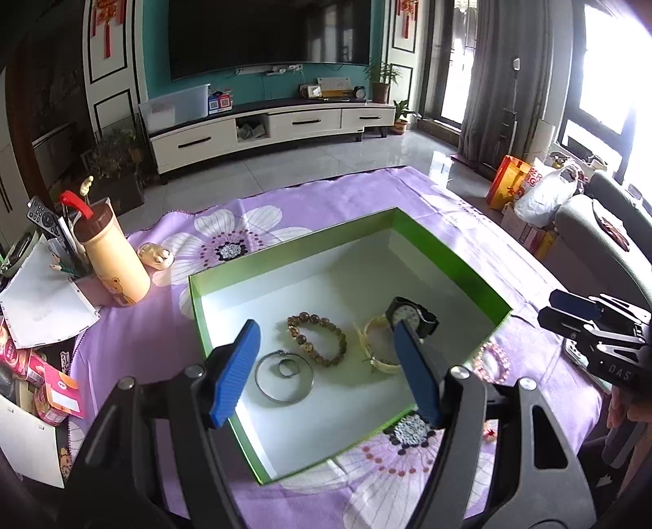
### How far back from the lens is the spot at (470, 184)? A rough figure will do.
1.6 metres

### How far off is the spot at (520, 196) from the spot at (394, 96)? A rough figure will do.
1.8 metres

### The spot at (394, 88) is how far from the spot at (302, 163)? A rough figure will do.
1.5 metres

